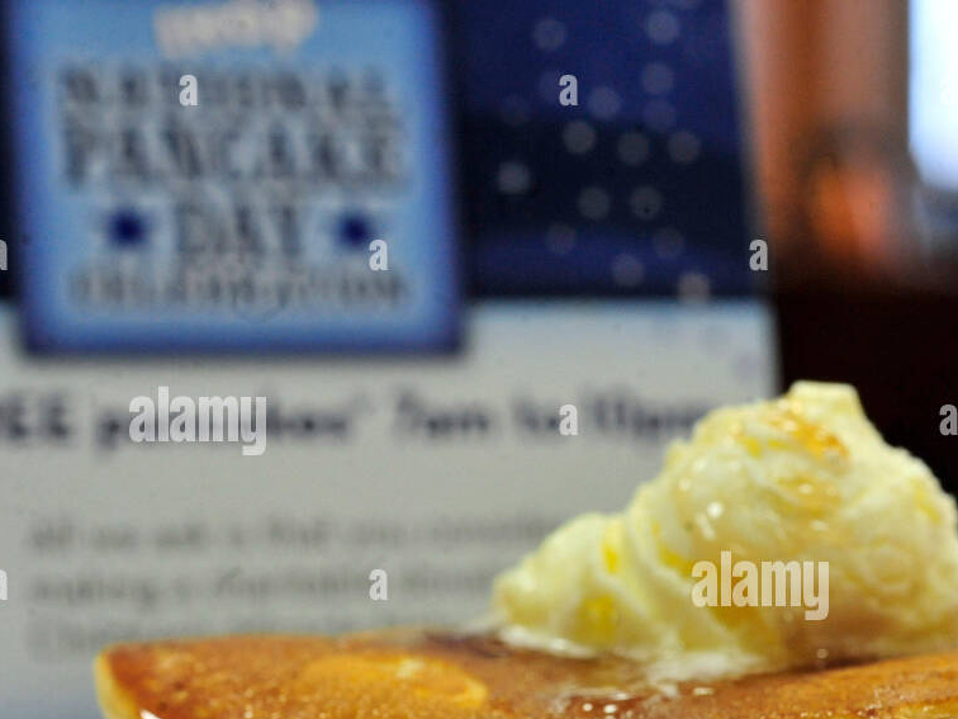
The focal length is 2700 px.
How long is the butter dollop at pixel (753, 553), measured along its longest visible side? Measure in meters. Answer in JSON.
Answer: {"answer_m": 0.046}
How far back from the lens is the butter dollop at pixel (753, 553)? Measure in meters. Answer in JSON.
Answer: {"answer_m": 0.259}
